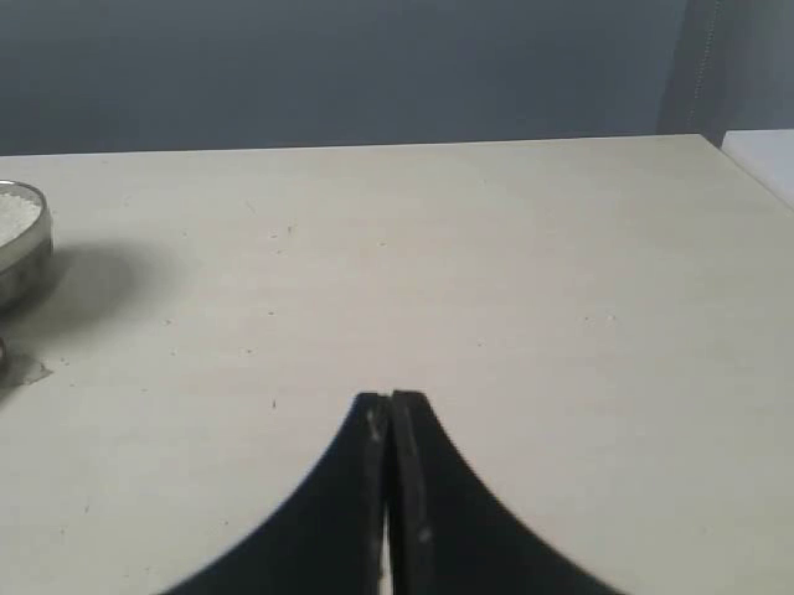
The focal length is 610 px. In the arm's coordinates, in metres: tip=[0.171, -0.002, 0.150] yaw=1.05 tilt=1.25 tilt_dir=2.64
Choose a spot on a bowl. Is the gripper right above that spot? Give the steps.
Bowl: pixel (26, 260)
Where the gripper would land: below the image
Offset right in the image ≈ -0.249 m
Offset up in the image ≈ 0.251 m
Image right, in the arm's axes = (cos(yaw), sin(yaw)) = (cos(1.05), sin(1.05)) = (0.498, 0.867)
Image up, in the arm's axes = (-sin(yaw), cos(yaw)) = (-0.867, 0.498)
Move = offset right · image right + offset up · image up = -0.249 · (0.498, 0.867) + 0.251 · (-0.867, 0.498) = (-0.342, -0.091) m
Goal = tip + move = (0.171, -0.002) + (-0.342, -0.091) = (-0.171, -0.093) m
Length of the move = √((-0.342)² + (-0.091)²) = 0.354 m
Lined up (within 0.02 m)? 0.354 ≥ 0.02, so no
